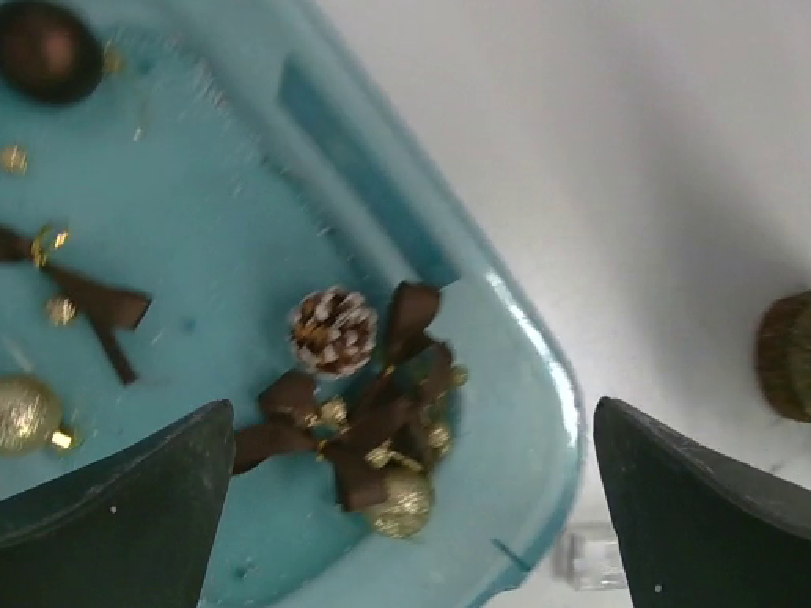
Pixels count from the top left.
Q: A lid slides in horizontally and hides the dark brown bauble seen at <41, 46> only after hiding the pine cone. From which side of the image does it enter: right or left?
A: right
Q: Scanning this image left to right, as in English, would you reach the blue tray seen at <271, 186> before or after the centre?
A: before
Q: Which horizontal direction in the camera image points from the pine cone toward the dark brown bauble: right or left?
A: left
